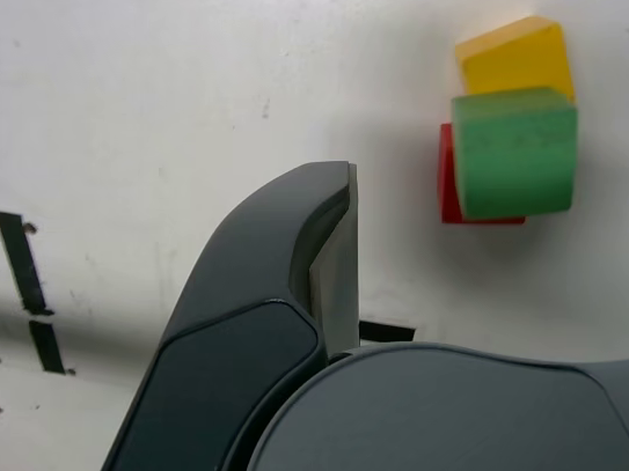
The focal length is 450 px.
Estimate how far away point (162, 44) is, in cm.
23.5
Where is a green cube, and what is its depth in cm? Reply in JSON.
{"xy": [516, 151], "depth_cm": 16.1}
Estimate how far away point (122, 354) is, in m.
0.358
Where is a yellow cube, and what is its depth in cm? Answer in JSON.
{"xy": [518, 57], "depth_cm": 18.6}
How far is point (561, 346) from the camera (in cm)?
30.1
